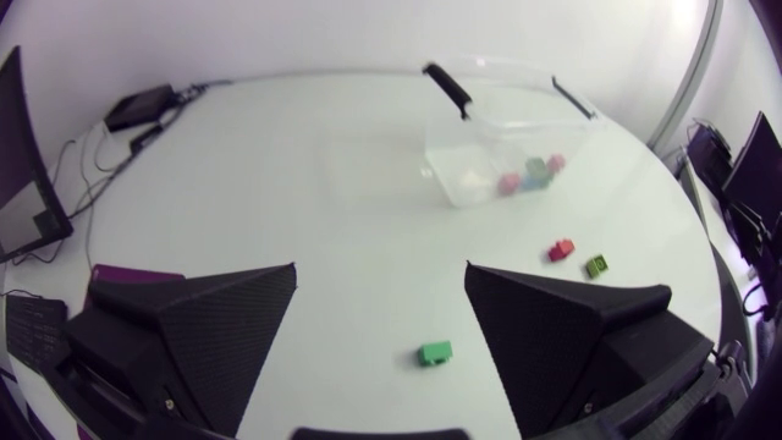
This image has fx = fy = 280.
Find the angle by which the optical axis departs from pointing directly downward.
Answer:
35°.
